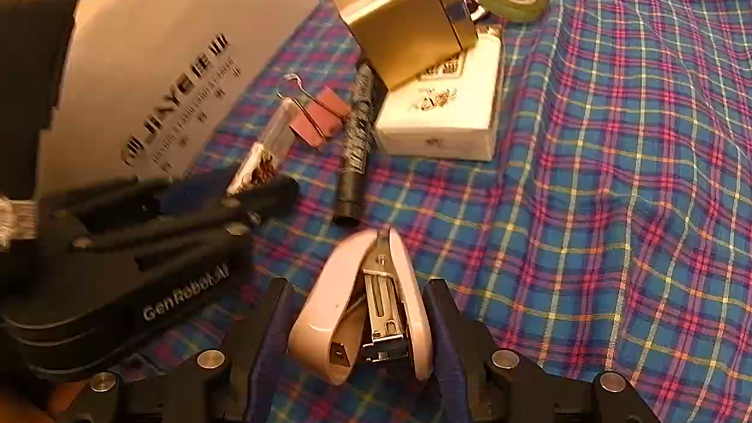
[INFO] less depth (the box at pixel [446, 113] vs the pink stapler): The pink stapler
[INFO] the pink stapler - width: 3.5 centimeters
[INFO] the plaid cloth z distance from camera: 11.6 centimeters
